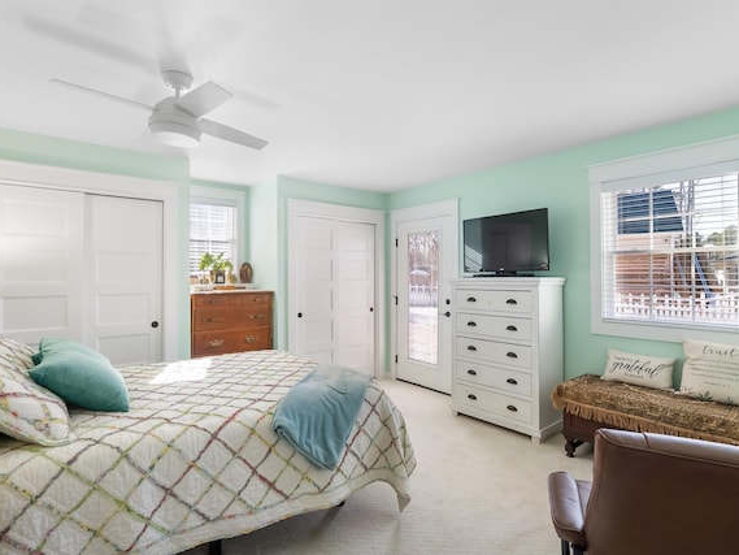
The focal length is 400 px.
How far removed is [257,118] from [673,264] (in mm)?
3243

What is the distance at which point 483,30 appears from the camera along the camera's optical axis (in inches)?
70.8

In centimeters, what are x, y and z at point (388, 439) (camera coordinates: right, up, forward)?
(11, -92, 223)

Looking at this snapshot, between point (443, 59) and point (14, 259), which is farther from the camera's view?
point (14, 259)

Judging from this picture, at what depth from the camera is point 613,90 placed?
2369 millimetres

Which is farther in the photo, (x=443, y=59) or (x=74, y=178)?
(x=74, y=178)

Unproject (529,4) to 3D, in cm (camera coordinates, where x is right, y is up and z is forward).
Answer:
(66, 112, 161)

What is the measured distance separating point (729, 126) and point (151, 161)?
4531 millimetres

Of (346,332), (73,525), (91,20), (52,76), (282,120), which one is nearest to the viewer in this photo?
(73,525)

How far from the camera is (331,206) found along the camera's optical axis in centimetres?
482

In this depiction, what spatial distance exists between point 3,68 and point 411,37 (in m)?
2.17

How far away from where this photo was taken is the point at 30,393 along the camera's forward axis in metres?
1.60

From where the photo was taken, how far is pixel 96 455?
151cm

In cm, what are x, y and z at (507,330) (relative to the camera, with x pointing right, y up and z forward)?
(121, -47, 343)

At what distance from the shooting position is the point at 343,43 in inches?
75.1

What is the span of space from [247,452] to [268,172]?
3174 mm

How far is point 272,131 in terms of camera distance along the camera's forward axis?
10.0 ft

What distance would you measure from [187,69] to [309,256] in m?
2.73

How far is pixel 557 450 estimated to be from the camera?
120 inches

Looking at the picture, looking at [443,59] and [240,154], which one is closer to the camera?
[443,59]

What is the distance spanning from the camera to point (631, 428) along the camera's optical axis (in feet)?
8.51

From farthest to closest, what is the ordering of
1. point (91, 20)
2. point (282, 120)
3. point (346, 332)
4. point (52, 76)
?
1. point (346, 332)
2. point (282, 120)
3. point (52, 76)
4. point (91, 20)

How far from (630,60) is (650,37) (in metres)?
0.20
